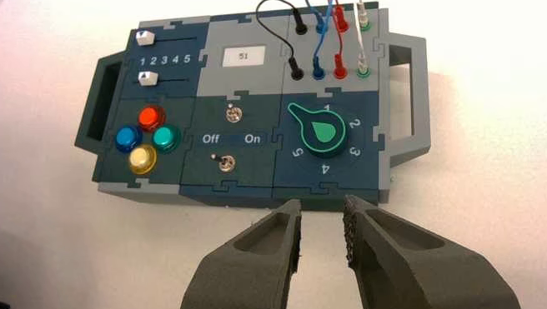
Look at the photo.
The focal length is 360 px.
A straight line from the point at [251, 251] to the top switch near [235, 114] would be 299 millimeters long.
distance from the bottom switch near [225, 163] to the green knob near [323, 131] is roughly 107 millimeters
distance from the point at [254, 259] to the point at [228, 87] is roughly 330 millimeters
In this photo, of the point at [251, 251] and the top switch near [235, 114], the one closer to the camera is the point at [251, 251].
